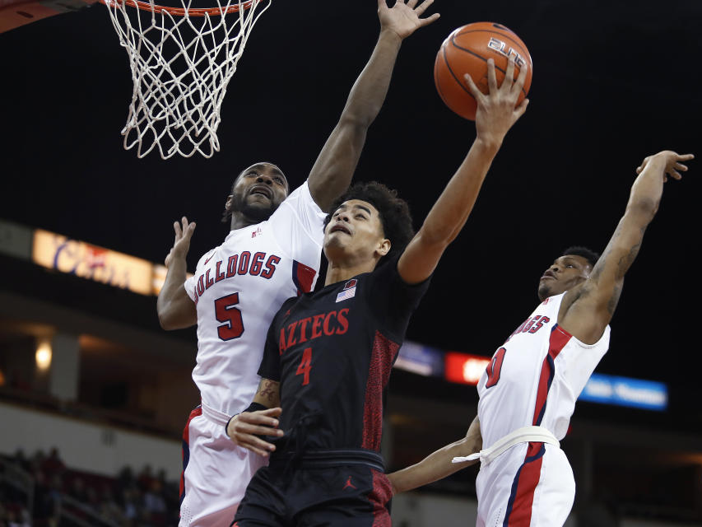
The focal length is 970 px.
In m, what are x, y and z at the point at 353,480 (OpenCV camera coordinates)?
(0.01, 0.63, 2.83)

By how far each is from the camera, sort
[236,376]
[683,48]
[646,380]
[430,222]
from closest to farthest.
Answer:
1. [430,222]
2. [236,376]
3. [683,48]
4. [646,380]

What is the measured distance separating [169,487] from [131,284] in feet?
12.2

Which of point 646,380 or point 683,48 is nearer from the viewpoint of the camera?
point 683,48

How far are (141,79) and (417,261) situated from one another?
2142mm

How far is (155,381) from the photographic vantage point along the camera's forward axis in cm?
2230

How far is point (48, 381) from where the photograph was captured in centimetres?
1896

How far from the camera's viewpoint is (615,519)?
22122 mm

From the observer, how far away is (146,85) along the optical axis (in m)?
4.55

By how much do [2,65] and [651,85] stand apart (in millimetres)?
9389

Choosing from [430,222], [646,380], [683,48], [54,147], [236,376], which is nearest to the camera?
[430,222]

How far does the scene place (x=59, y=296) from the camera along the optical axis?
58.6 feet

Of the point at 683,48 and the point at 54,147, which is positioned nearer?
the point at 683,48

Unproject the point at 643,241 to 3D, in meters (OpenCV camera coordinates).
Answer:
(5.44, -0.40, 18.11)

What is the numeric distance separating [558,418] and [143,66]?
94.6 inches

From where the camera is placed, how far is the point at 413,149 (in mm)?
14893

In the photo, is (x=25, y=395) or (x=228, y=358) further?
(x=25, y=395)

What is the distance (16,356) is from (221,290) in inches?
697

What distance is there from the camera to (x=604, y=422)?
938 inches

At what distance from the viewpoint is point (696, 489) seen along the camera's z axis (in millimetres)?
25941

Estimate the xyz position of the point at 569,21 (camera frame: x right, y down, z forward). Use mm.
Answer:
(2741, -3024, 12209)

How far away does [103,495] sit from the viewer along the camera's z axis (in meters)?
15.8

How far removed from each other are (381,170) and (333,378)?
12.5 m
